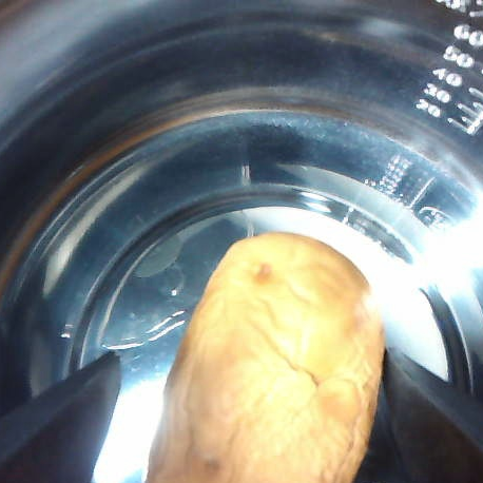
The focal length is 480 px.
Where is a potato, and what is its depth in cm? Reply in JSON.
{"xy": [271, 387], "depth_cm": 10.1}
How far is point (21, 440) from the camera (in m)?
0.081
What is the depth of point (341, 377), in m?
0.103
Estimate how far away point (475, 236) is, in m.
0.141
